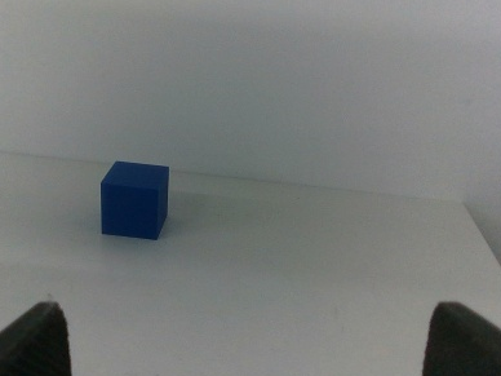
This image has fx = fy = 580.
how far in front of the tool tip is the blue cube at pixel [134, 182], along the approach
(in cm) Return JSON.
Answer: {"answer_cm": 37.3}
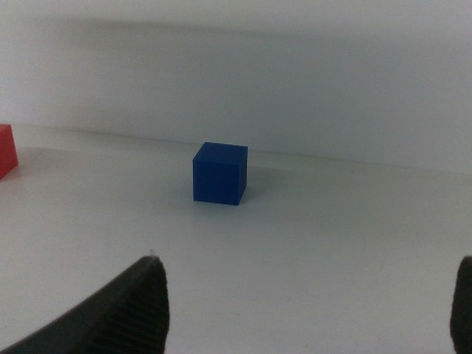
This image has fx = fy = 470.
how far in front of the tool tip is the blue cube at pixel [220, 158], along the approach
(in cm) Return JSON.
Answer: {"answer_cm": 37.8}
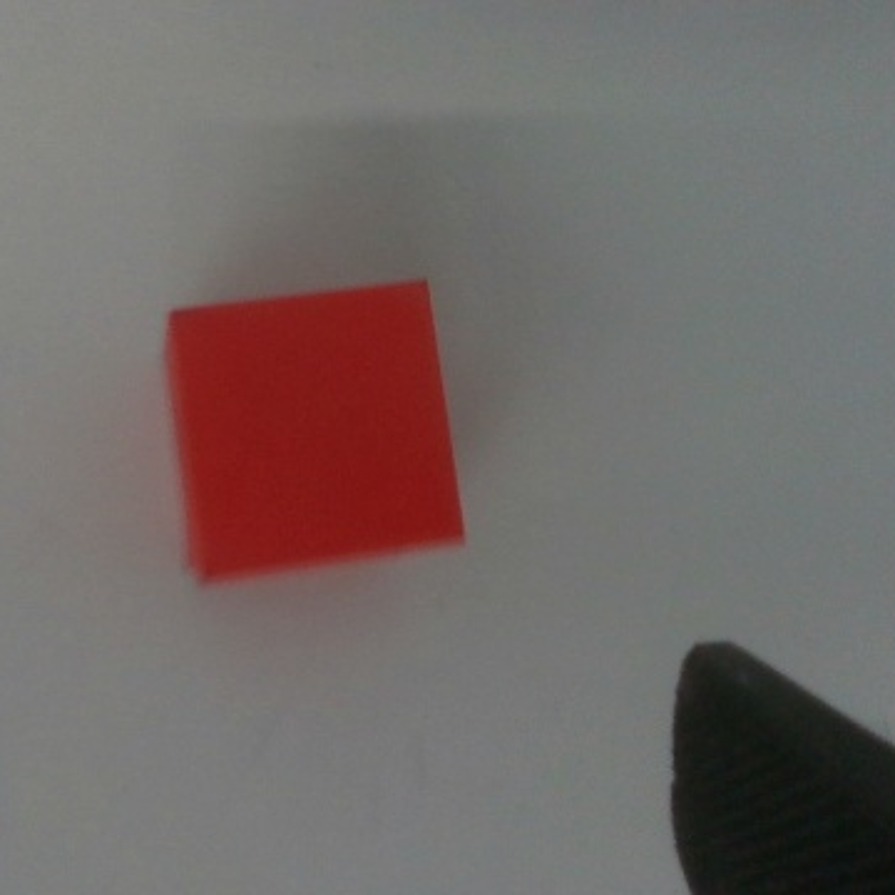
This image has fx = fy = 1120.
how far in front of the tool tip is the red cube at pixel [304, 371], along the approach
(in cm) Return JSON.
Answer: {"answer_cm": 10.1}
